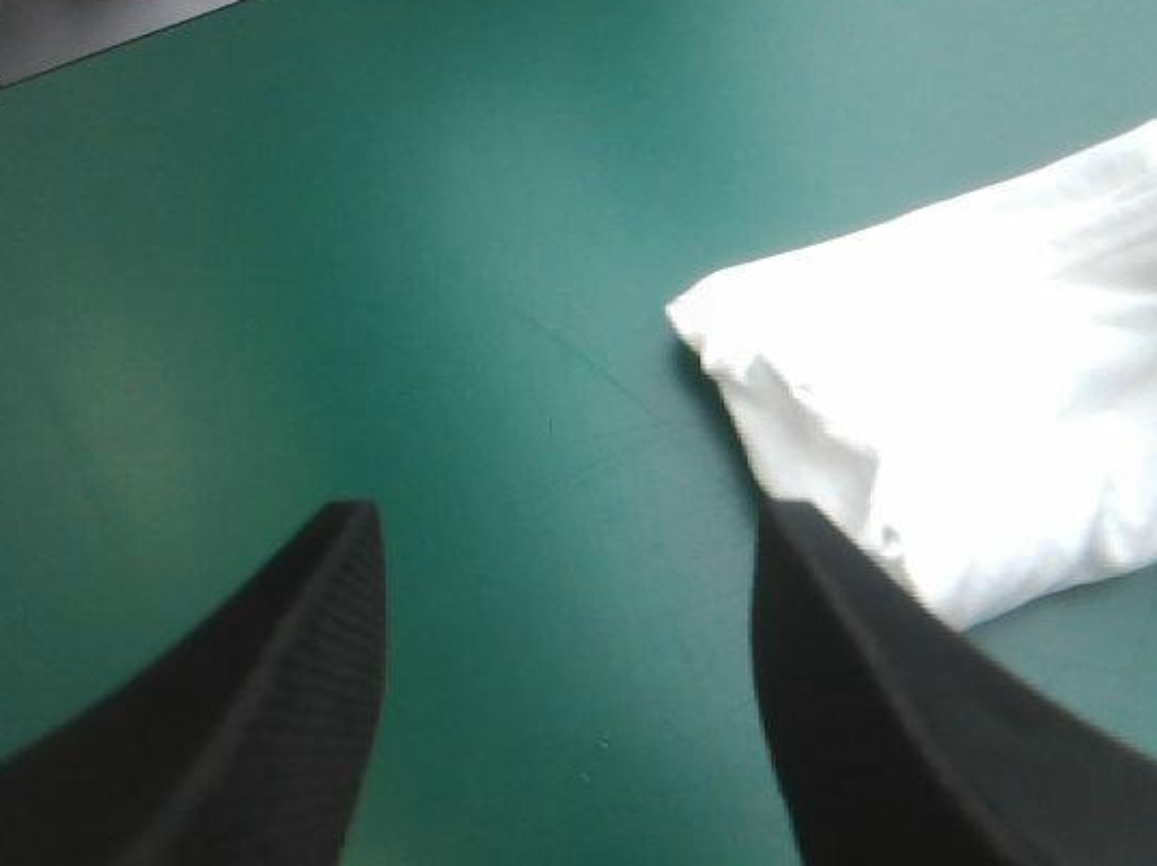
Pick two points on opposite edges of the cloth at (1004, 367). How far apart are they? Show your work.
Real size: about 16.7 cm
Edge pixels: (947, 200), (1079, 583)
Apparent size = sqrt((1079 - 947)^2 + (583 - 200)^2) = 405 px
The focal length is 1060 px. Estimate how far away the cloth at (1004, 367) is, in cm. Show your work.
Distance from the camera = focal length * real size / apparent size = 1060 * 16.7 / 405 = 43.7 cm
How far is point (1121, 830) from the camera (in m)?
0.06
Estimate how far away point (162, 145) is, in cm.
55.2
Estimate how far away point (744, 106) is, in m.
0.52
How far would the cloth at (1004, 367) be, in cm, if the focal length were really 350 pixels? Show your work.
Distance from the camera = focal length * real size / apparent size = 350 * 16.7 / 405 = 14.4 cm
